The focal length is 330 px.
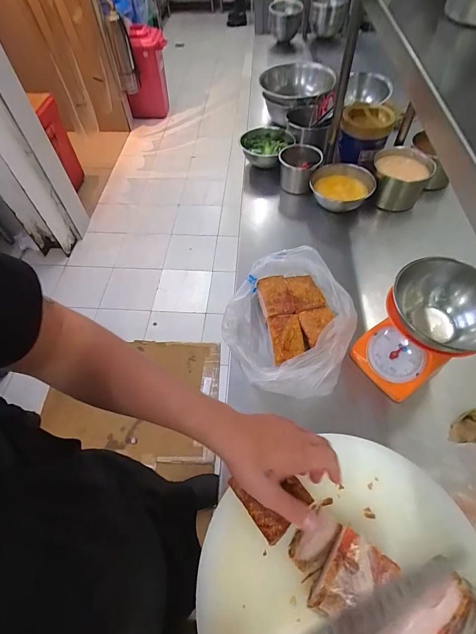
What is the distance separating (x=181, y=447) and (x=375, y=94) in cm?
150.5

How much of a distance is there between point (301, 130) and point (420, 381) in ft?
2.666

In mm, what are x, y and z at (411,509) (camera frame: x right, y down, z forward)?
(227, 252, 433)

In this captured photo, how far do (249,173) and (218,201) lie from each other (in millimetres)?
1372

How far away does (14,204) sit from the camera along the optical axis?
6.429 ft

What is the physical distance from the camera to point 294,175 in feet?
3.041

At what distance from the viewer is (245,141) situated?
3.370 ft

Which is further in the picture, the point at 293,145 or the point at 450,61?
the point at 293,145

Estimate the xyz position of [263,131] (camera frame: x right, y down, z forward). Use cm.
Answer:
(8.3, -60.1, 107.2)

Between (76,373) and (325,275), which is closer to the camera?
(76,373)

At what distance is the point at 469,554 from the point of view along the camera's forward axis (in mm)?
391

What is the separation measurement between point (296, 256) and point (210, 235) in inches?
60.88

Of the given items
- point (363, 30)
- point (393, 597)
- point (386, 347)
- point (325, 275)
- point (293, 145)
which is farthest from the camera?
point (363, 30)

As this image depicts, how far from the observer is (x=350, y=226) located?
906mm

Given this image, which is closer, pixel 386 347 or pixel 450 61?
pixel 450 61

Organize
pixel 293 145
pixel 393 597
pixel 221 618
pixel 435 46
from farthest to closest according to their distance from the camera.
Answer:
pixel 293 145
pixel 435 46
pixel 221 618
pixel 393 597

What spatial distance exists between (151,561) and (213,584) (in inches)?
4.90

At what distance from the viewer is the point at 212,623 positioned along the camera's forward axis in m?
0.383

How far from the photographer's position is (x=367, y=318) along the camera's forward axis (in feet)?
2.575

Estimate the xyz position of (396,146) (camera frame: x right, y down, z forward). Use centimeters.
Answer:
(44.8, -48.3, 93.8)

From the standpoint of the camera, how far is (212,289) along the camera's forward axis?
1.928m

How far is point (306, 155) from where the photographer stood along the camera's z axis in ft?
3.136

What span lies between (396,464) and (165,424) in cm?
32.7
